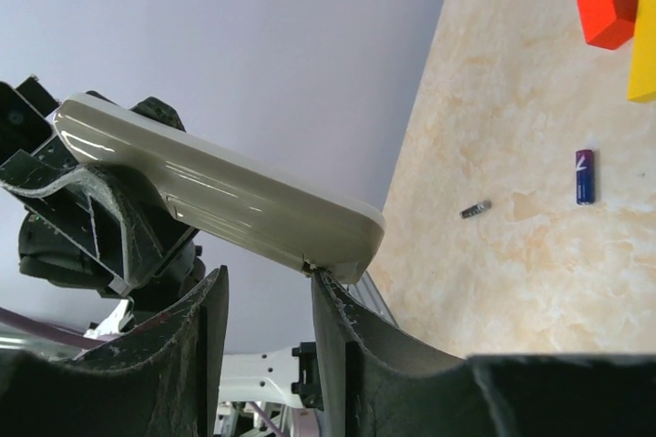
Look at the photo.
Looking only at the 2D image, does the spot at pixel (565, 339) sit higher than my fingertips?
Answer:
Nope.
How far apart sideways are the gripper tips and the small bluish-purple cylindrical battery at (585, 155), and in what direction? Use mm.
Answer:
Right: 243 millimetres.
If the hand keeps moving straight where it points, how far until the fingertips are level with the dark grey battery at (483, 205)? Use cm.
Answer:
20.7 centimetres.
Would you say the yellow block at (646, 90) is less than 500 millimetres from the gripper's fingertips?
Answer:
Yep.
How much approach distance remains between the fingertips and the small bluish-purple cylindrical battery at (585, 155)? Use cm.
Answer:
15.5 centimetres.
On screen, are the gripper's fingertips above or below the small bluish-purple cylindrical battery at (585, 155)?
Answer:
Below.
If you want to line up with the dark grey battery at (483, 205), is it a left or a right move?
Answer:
Right.
